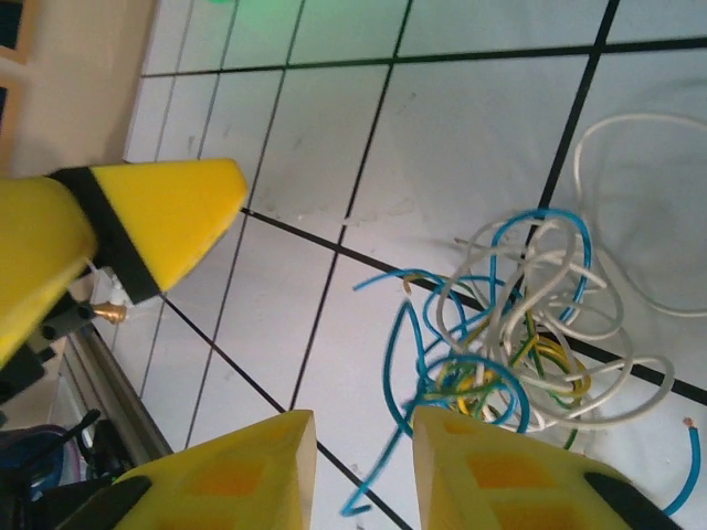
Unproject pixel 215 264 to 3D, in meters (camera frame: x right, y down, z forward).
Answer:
(-0.103, -0.004, 0.327)

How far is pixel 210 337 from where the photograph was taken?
1.053 ft

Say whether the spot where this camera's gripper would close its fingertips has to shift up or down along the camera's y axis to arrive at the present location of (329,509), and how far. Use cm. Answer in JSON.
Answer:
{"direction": "down", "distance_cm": 8.5}

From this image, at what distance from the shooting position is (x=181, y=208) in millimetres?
172

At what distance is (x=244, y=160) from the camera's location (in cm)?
31.5

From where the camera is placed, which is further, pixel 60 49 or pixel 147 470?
pixel 60 49

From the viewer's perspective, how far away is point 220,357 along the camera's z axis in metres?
0.31

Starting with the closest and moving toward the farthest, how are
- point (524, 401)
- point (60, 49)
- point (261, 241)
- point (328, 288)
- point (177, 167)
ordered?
point (524, 401) < point (177, 167) < point (328, 288) < point (261, 241) < point (60, 49)

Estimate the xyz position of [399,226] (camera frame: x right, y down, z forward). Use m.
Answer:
(0.022, -0.020, 0.206)

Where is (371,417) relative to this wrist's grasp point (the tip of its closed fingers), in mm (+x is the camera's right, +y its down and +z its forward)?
(7, 35, 111)

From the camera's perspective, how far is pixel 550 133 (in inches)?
6.31

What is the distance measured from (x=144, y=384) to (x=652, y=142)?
413 millimetres

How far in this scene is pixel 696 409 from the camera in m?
0.12

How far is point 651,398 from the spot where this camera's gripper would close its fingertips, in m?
0.10

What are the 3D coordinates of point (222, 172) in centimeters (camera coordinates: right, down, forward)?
(-5.1, -3.8, 17.0)

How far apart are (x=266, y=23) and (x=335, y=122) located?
127mm

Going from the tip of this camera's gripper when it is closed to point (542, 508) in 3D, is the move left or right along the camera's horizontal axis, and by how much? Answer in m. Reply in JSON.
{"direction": "right", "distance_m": 0.023}

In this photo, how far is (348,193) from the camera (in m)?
0.23

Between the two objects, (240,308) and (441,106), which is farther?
(240,308)

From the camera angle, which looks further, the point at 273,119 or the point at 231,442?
the point at 273,119

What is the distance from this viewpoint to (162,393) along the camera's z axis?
1.207ft

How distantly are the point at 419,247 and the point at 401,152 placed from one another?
49 millimetres

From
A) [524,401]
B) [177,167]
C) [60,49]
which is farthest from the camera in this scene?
[60,49]

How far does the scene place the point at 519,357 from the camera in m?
0.14

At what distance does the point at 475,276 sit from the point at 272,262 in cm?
14.3

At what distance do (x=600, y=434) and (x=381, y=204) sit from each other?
0.433 feet

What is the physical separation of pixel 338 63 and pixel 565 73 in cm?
13.5
